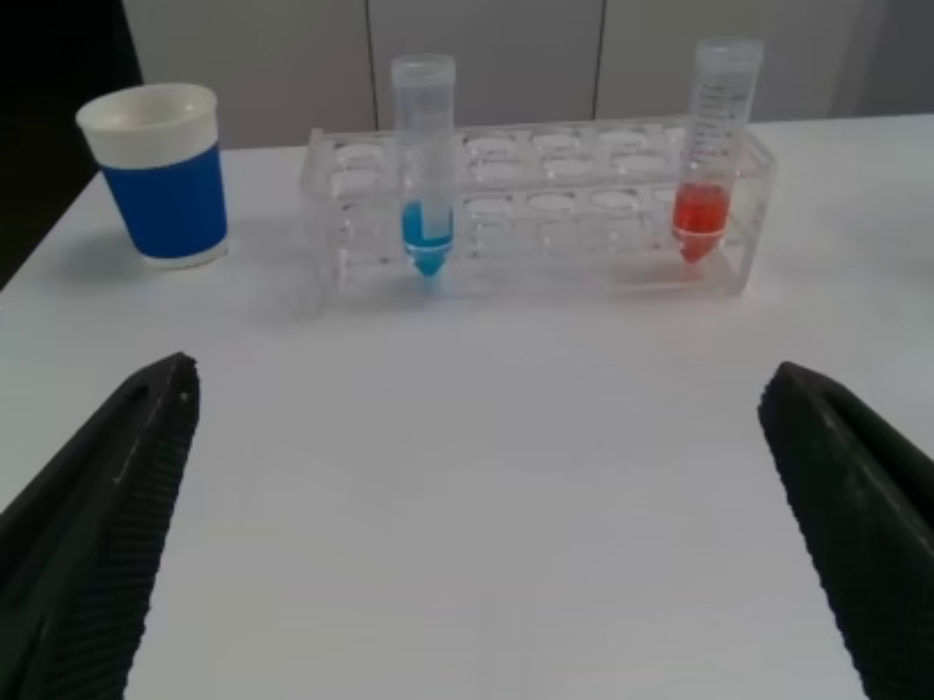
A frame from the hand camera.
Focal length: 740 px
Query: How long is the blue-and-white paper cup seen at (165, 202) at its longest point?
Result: 10.8 cm
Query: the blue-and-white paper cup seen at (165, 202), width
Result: 6.3 cm
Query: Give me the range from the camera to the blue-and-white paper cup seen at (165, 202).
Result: 42.7 cm
